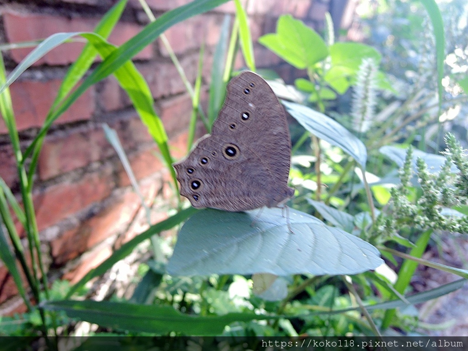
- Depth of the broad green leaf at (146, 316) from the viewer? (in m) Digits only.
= 0.149
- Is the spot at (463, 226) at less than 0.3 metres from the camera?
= yes
